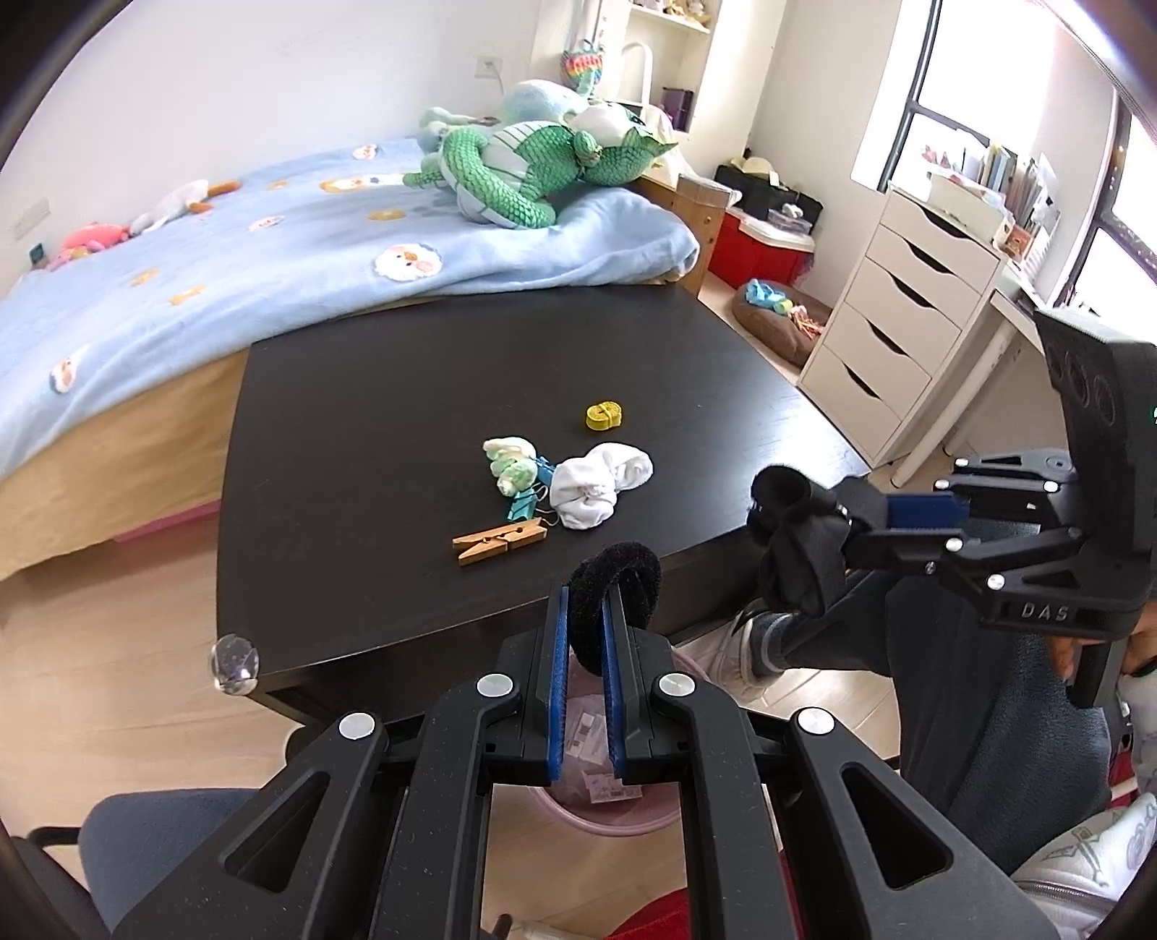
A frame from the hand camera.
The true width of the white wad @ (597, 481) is 1.7 inches.
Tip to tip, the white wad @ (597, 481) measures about 3.0 inches.
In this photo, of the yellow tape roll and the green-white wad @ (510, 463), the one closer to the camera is the green-white wad.
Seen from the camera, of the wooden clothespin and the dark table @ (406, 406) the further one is the dark table.
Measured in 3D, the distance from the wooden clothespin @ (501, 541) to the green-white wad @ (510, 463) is 2.2 inches.
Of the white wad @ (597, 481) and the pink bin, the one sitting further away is the pink bin.
